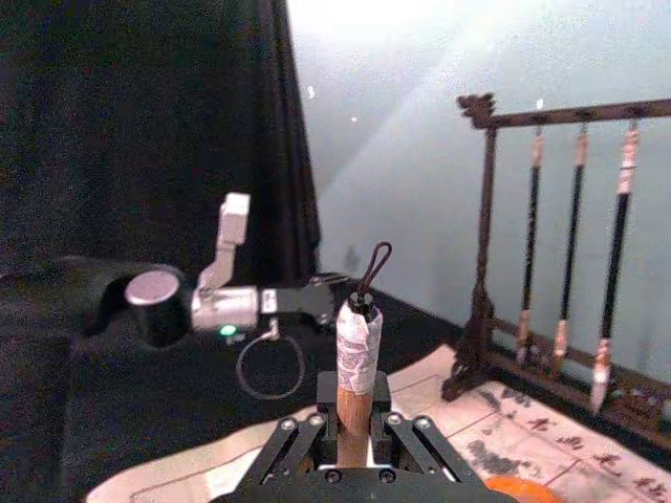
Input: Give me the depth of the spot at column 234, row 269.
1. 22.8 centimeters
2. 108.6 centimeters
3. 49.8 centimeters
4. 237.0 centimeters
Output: 2.
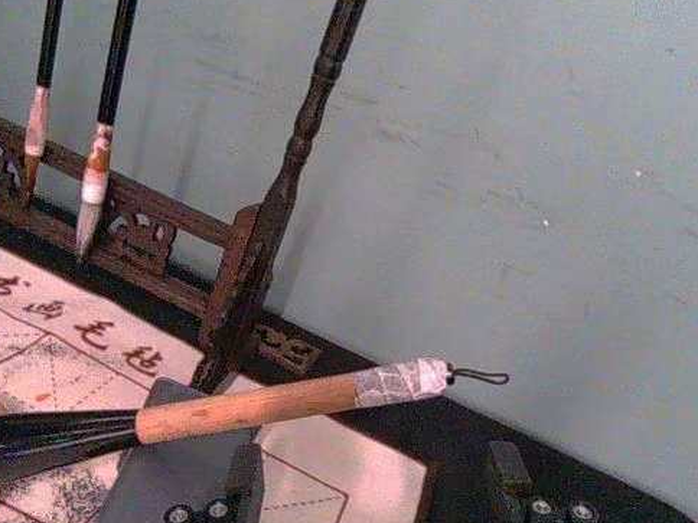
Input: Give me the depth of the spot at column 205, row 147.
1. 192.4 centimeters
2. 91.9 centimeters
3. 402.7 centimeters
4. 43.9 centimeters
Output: 4.
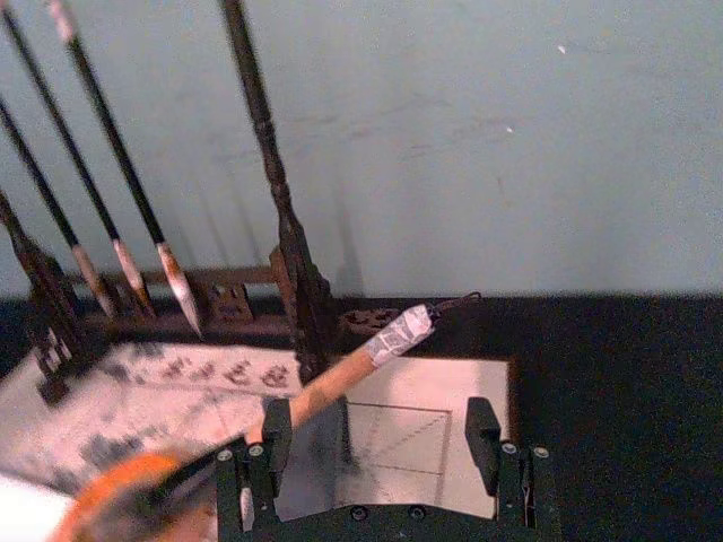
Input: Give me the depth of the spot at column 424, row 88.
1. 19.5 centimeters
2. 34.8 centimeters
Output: 2.
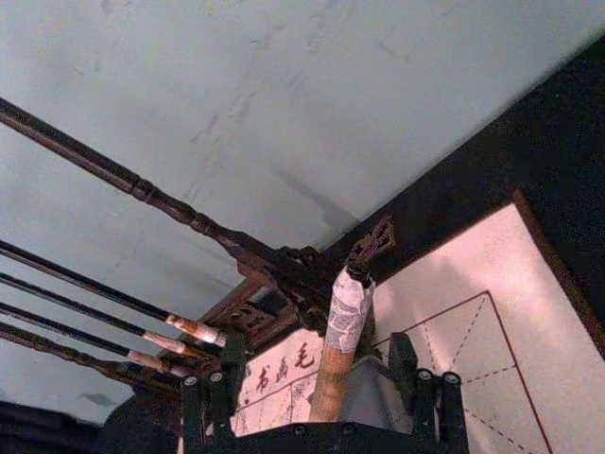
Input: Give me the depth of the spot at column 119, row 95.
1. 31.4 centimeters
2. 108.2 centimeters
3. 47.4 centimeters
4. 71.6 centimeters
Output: 1.
